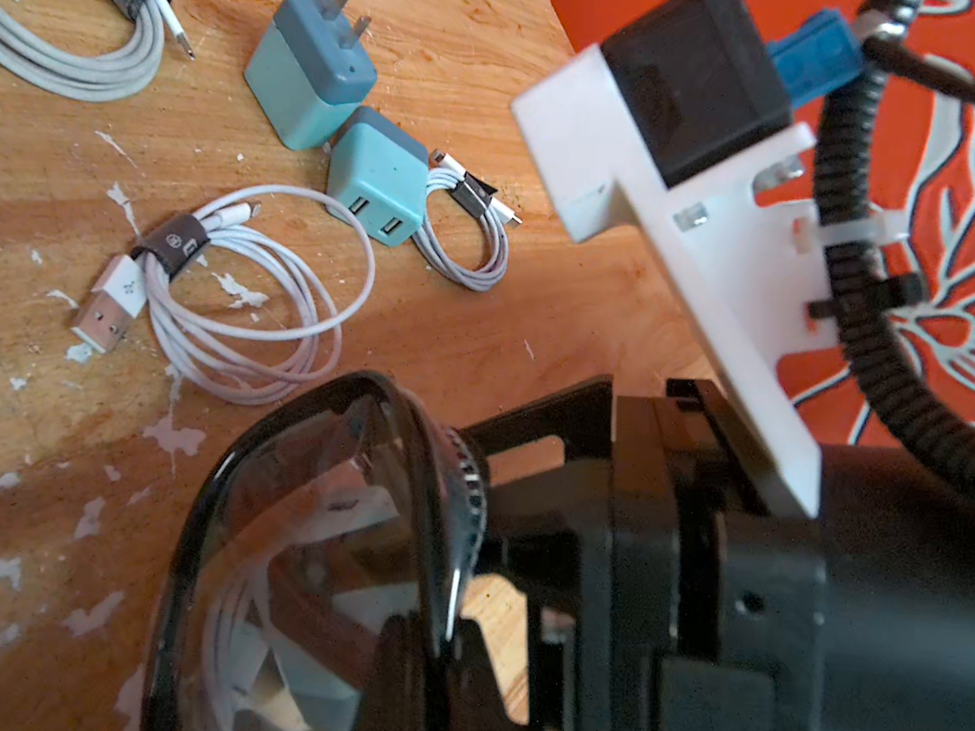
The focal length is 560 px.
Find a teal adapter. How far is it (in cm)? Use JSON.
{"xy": [310, 71], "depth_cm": 22.0}
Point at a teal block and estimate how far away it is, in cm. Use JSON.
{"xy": [305, 120], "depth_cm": 23.5}
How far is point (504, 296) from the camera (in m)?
0.314
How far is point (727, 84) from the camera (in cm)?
10.7
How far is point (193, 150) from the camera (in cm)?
21.1
